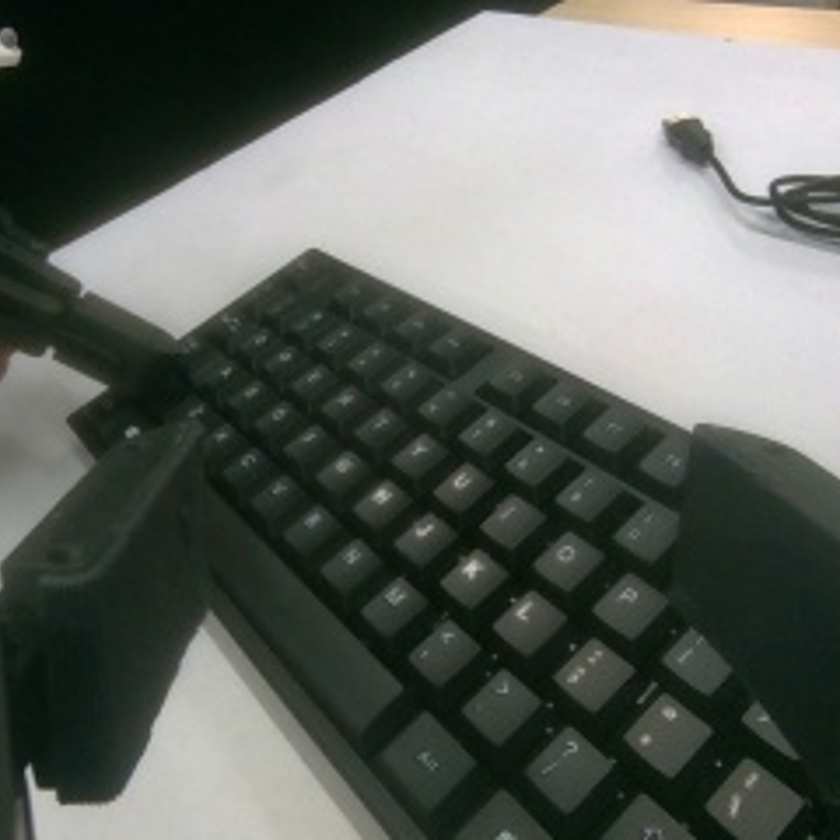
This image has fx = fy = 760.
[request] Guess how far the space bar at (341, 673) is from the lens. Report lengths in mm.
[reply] Maybe 185 millimeters.
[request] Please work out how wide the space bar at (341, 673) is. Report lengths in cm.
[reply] roughly 1.6 centimeters
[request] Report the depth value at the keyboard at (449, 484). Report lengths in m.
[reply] Roughly 0.215 meters.
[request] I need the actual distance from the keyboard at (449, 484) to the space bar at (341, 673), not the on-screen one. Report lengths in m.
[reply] The distance is about 0.060 meters.
